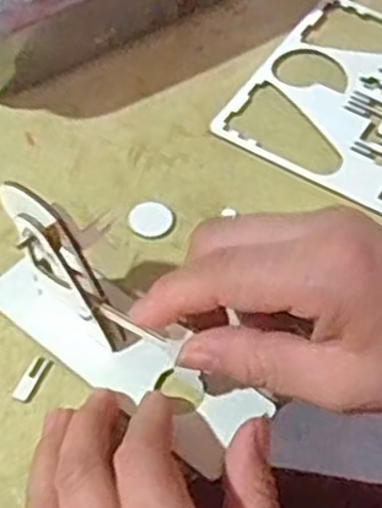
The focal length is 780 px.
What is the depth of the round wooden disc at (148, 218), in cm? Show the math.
Edge pixels: (127, 220), (175, 220)
Physical size ≈ 2.5 cm
Size in the image = 175 − 127 = 48 px
Distance = focal length × physical size ÷ size in the image = 780 × 2.5 ÷ 48 = 40.6 cm
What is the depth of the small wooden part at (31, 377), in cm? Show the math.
Edge pixels: (45, 357), (18, 402)
Physical size ≈ 2.4 cm
Size in the image = √((45 − 18)² + (402 − 357)²) = 52 px
Distance = focal length × physical size ÷ size in the image = 780 × 2.4 ÷ 52 = 36.0 cm
